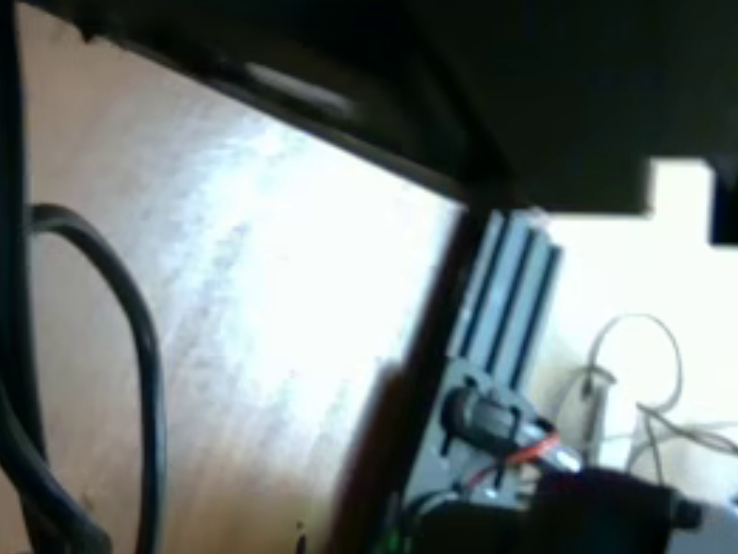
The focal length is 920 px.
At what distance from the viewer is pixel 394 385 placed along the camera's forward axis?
0.497 metres

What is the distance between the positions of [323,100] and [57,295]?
0.344m

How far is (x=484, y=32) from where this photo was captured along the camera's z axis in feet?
0.147

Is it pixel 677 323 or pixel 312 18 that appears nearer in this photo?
pixel 312 18

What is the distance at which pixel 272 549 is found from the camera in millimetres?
437

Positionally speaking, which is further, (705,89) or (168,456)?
(168,456)

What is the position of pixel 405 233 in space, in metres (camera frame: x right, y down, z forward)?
(0.018, -0.024, 0.513)

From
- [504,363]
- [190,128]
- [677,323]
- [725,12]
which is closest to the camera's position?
[725,12]

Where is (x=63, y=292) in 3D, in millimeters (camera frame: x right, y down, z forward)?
(-133, 7, 384)

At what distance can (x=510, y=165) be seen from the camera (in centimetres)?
6.6

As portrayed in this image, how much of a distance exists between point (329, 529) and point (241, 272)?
13.6 cm

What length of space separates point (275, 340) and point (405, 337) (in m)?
0.084

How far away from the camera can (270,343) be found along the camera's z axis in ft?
1.475

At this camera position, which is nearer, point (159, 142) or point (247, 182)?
point (159, 142)

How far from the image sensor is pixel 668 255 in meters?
2.136

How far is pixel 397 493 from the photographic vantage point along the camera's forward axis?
1.517 ft

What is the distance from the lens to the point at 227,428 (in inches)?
16.89

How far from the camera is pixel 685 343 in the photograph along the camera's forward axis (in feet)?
7.035

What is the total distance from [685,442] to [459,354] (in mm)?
1742

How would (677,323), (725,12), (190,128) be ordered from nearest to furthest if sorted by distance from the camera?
(725,12), (190,128), (677,323)

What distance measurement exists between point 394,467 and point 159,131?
208mm

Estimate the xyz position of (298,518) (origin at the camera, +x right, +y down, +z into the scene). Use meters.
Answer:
(-0.036, 0.118, 0.449)
